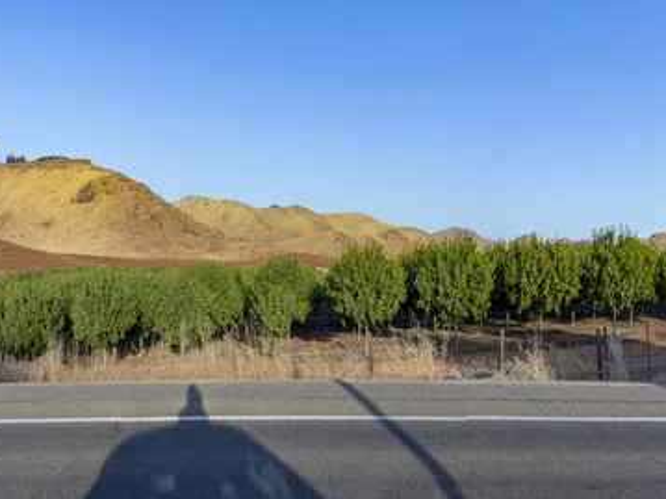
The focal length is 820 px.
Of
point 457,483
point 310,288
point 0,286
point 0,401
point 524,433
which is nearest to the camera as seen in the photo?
point 457,483

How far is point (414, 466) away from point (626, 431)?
244cm

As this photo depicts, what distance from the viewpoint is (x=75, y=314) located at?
22304mm

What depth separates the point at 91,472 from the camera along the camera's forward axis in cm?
603

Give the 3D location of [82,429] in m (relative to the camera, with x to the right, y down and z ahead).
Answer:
(-2.32, 1.67, 7.44)

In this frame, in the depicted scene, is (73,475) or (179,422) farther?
(179,422)

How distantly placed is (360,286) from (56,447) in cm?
2275

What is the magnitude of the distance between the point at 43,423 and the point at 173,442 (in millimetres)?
1711

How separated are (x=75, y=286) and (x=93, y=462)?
58.7ft

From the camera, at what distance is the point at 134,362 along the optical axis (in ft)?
61.9

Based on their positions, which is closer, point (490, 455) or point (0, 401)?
point (490, 455)

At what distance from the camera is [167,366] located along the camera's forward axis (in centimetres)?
1494

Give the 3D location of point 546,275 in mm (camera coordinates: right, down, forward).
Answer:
(7930, 972, 31112)

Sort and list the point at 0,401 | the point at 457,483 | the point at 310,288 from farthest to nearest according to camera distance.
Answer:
the point at 310,288, the point at 0,401, the point at 457,483

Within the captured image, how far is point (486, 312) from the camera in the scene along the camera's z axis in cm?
3342

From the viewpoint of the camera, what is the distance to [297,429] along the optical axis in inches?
292

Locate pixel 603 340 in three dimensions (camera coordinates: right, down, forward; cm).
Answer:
(469, 158, 1455)

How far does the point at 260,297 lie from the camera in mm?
29295

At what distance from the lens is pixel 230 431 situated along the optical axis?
7255 millimetres

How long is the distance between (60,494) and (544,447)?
12.7 feet

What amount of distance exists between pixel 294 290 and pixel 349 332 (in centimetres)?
385

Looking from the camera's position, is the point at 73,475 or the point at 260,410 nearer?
the point at 73,475

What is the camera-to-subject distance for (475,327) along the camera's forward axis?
34.2m
